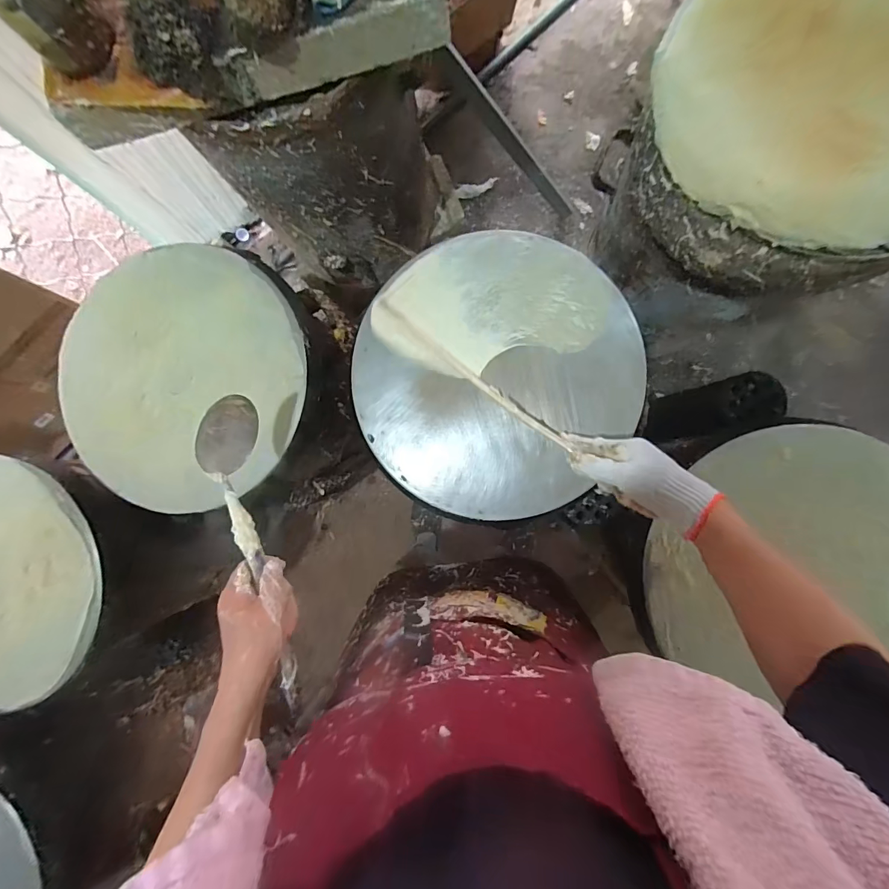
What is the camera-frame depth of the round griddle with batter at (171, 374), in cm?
57.8
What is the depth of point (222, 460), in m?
0.415
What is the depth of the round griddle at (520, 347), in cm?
55.6
